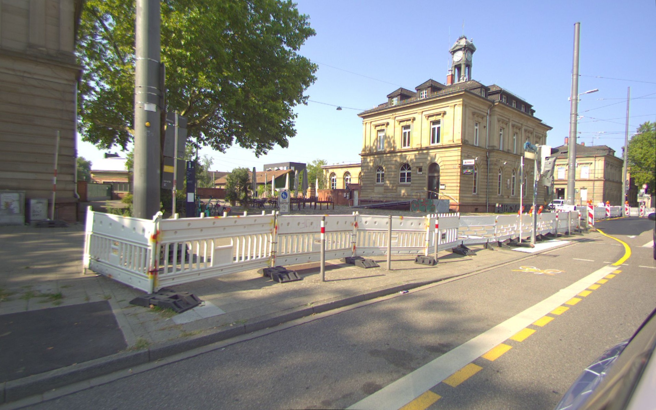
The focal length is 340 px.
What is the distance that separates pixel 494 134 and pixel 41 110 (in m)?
33.5

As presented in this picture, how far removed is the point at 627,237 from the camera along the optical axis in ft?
46.8

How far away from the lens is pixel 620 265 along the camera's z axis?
8.03 m

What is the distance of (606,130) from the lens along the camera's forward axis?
22670 millimetres

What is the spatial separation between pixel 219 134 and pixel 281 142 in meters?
13.9

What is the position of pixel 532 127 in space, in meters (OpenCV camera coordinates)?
(22.85, -7.70, 37.20)

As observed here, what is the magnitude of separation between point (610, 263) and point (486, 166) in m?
25.8

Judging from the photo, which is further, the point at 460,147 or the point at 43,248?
the point at 460,147

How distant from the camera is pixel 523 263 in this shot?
8180 mm

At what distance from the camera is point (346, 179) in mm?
49352

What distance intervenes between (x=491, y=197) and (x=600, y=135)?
10.5m

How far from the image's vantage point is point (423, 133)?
1282 inches

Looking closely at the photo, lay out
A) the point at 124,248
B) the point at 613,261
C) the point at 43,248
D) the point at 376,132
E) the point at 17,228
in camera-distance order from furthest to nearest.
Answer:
the point at 376,132 > the point at 17,228 > the point at 613,261 > the point at 43,248 > the point at 124,248

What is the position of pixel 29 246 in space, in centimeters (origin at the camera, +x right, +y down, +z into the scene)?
(-653, 98, 754)

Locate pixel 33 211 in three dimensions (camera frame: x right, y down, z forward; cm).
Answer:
(-945, 33, 1105)

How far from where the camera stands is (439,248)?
8.97 metres

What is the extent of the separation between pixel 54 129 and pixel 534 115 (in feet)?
136

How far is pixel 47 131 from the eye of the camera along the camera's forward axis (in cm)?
1144

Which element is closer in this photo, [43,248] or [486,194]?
[43,248]

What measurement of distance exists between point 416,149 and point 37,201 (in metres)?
29.0

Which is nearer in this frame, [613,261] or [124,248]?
[124,248]

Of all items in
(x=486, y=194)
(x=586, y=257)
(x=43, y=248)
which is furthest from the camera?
(x=486, y=194)

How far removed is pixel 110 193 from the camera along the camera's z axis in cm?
4023
